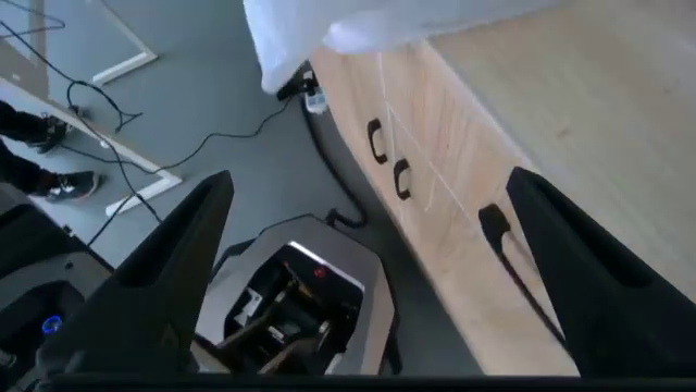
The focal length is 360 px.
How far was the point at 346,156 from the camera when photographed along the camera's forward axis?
114.4 cm

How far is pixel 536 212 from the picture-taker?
0.104 metres

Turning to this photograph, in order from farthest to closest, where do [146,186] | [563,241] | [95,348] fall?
1. [146,186]
2. [563,241]
3. [95,348]

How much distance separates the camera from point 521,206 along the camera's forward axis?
0.114 meters

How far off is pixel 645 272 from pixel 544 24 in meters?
0.190

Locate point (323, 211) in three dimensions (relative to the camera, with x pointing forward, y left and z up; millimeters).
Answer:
(1111, 72, -45)

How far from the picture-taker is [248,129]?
4.062 feet

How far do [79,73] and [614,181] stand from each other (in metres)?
1.830

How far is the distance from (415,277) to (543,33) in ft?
2.787

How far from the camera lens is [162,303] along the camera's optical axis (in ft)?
0.239

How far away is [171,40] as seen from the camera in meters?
1.415

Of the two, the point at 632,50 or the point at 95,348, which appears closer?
the point at 95,348

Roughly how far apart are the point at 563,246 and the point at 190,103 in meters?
1.418

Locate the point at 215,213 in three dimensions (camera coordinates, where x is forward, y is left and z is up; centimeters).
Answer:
(10.3, 3.8, -0.5)

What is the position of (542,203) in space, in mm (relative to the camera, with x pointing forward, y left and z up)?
(101, -55, -2)

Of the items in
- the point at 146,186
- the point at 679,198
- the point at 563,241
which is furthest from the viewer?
the point at 146,186

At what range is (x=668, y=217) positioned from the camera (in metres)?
0.174

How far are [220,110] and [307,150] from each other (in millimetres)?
376

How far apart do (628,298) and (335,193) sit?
1.050 m

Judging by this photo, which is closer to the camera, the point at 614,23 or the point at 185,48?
the point at 614,23

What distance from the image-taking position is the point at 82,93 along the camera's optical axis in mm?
1413

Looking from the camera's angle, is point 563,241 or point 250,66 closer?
point 563,241

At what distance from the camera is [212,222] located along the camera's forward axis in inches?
3.94
